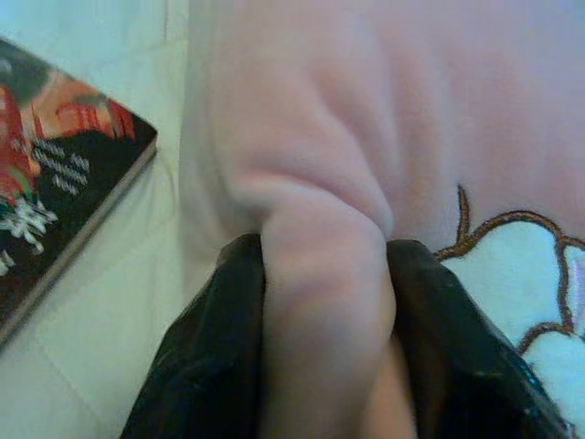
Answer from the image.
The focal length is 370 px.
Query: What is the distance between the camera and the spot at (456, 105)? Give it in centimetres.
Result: roughly 10.0 cm
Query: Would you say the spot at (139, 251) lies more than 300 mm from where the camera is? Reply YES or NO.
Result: NO
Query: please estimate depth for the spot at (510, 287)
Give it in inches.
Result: roughly 3.9 in
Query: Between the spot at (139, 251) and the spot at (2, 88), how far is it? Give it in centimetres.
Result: roughly 8.7 cm
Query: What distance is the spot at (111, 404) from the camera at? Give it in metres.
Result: roughly 0.130 m
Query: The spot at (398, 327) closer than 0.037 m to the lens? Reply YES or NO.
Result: NO
